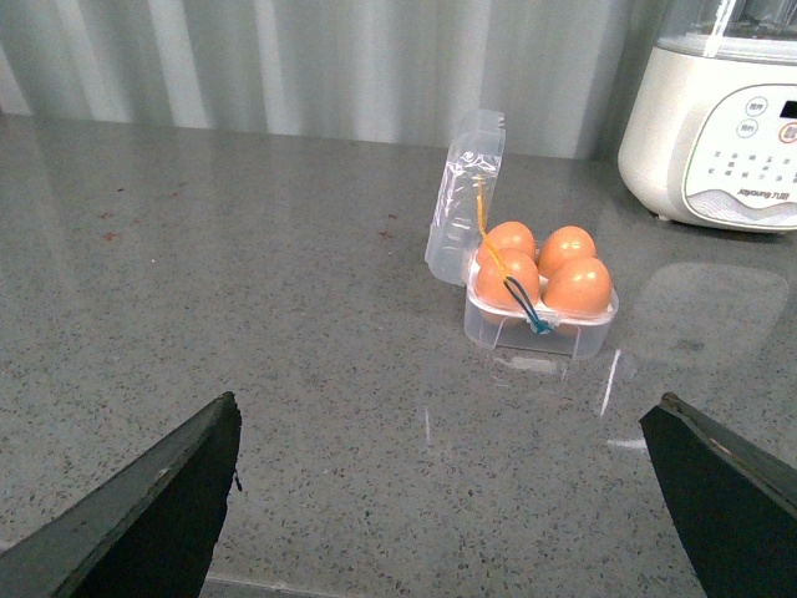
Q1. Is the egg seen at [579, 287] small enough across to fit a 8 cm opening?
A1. Yes.

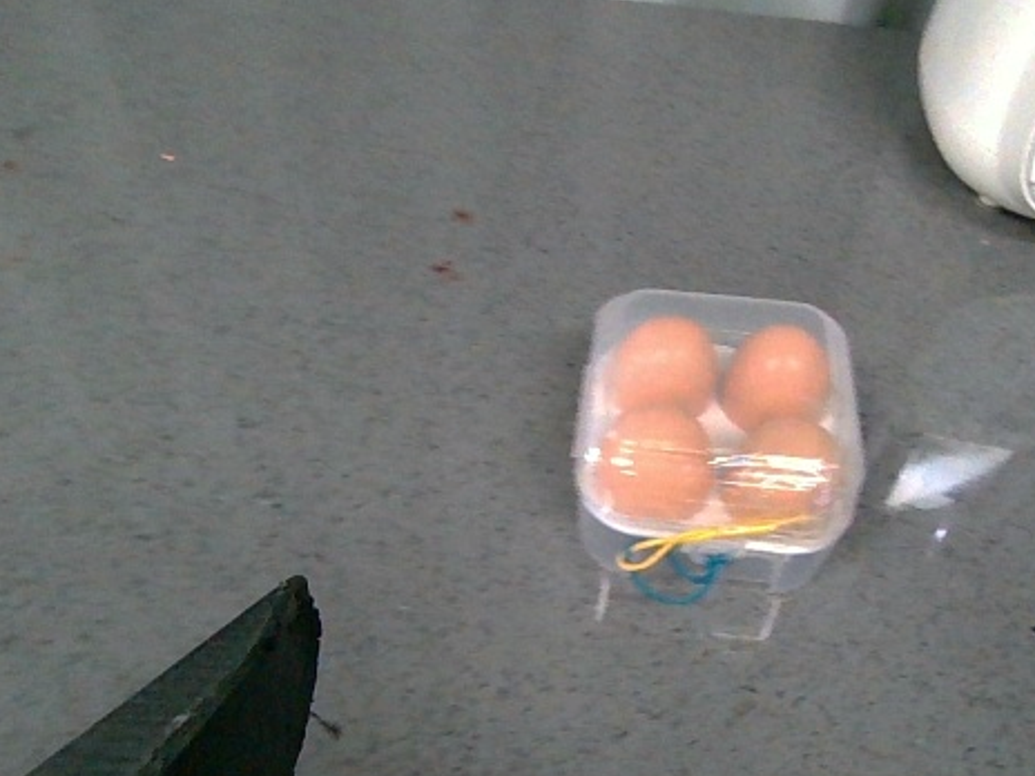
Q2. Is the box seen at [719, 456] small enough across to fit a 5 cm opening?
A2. No.

